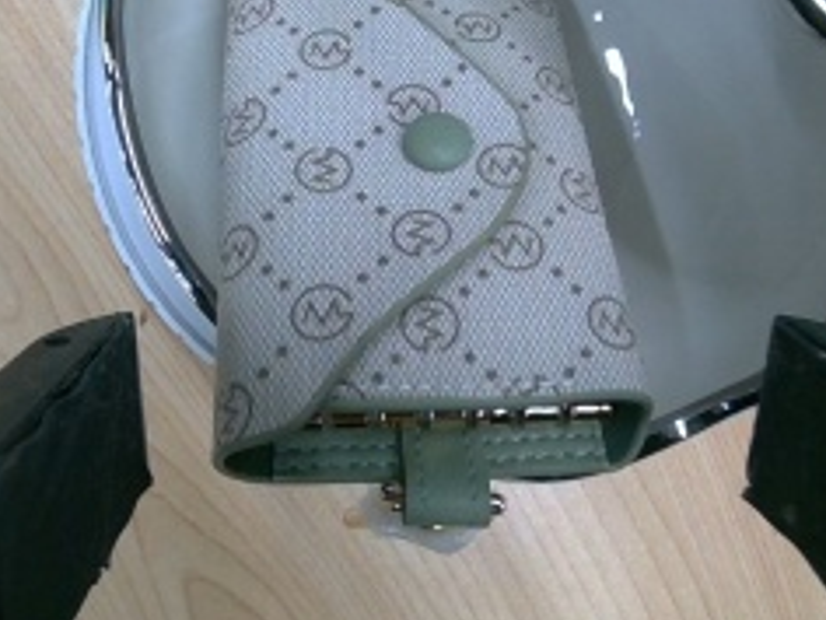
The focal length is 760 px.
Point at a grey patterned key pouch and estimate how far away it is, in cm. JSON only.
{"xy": [428, 373], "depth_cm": 10.4}
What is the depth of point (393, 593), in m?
0.217
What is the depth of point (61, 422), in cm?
7.5
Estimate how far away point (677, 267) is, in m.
0.140
